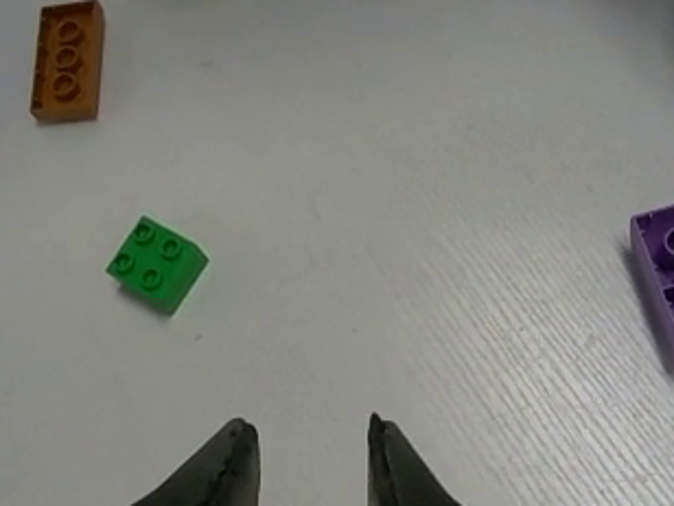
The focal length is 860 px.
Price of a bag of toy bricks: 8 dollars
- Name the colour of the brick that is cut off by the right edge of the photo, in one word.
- Purple
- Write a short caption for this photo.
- Toy bricks in front of a gripper
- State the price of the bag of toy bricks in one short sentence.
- The bag of toy bricks costs 8 dollars.
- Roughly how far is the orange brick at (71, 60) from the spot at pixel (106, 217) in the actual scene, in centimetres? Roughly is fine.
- 9 cm.
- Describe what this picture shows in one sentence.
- Three toy building bricks, one orange-brown, one green and one purple, lie spread out on a pale grey surface, with the dark tips of a gripper at the bottom edge.
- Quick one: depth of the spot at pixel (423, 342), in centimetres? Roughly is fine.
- 37 cm.
